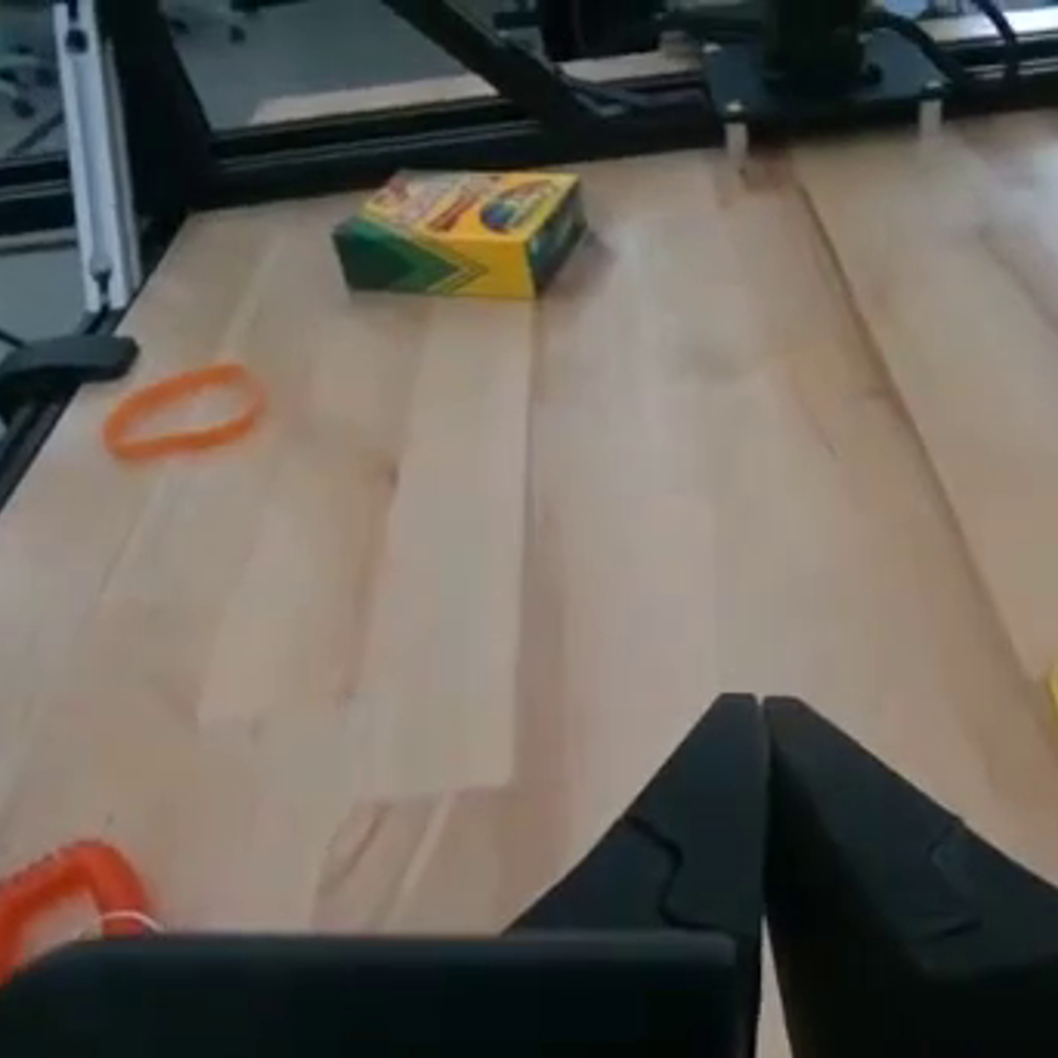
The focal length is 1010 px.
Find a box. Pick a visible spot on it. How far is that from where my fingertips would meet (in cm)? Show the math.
Where the fingertips would meet: pixel (775, 735), depth ≈ 10.9 cm
Box: pixel (456, 233), depth ≈ 44.2 cm
Forward = object depth − fingertip depth = 44.2 − 10.9 = 33.3 cm
Right of the fingertips ≈ -10.8 cm
Down from the fingertips ≈ -16.5 cm
Total distance = √(forward² + right² + down²) = √(33.3² + (-10.8)² + (-16.5)²) = 38.7 cm
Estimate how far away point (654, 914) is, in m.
0.06
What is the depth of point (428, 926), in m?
0.23
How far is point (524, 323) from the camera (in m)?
0.43
